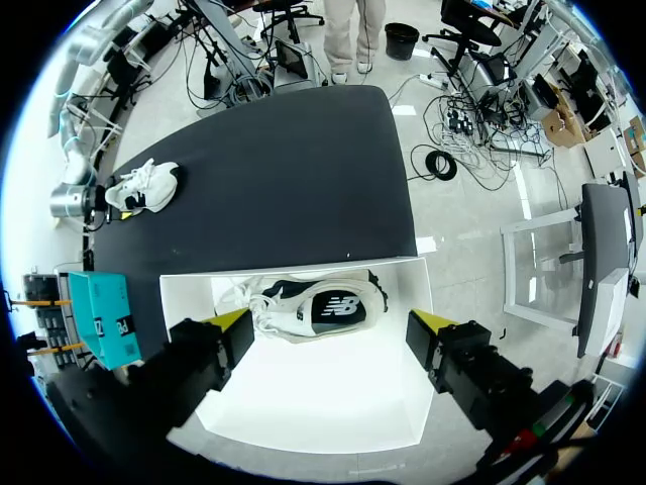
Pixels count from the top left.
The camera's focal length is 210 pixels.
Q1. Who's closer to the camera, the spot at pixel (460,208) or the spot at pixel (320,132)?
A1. The spot at pixel (320,132)

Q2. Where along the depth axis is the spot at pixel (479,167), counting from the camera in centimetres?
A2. 108.0 centimetres

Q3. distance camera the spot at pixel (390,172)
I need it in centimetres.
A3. 37.0 centimetres

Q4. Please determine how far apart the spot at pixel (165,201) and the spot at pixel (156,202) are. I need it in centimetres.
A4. 2.3 centimetres

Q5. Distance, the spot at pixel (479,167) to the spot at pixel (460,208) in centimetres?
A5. 35.1 centimetres

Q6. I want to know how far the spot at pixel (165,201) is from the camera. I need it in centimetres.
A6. 39.9 centimetres

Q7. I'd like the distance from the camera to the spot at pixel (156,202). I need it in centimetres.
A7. 38.7 centimetres

